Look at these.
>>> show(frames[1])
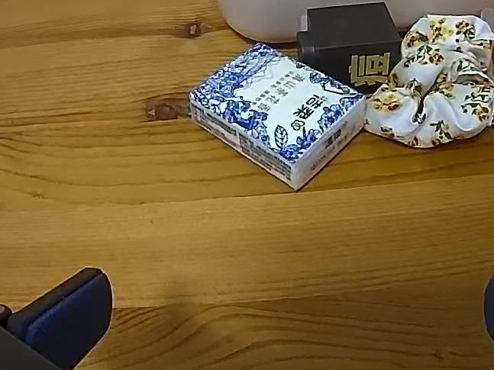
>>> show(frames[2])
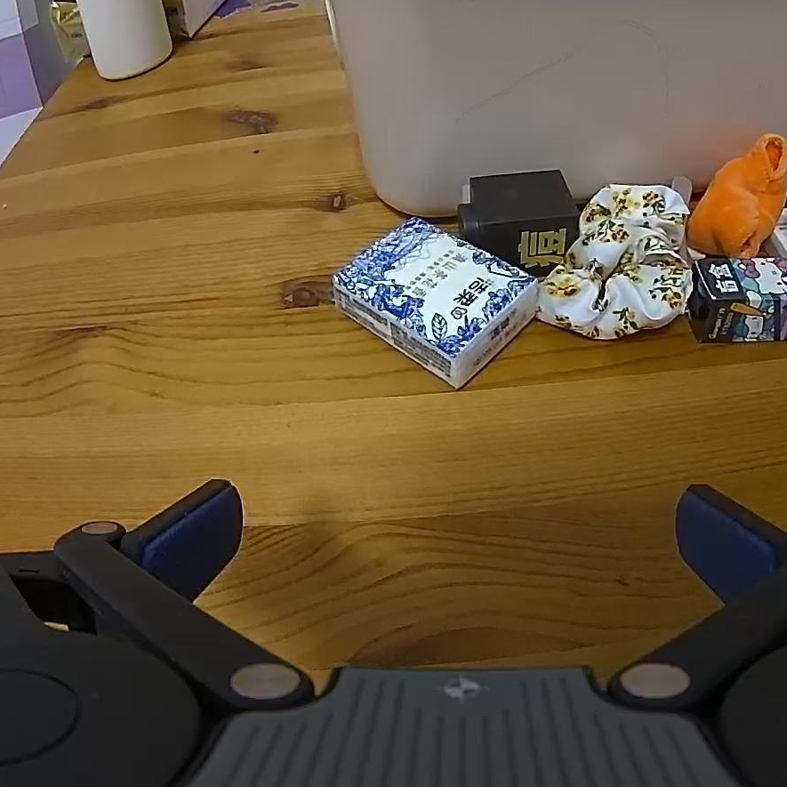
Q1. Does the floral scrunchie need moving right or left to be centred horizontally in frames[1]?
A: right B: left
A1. B

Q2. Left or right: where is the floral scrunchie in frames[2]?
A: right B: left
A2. A

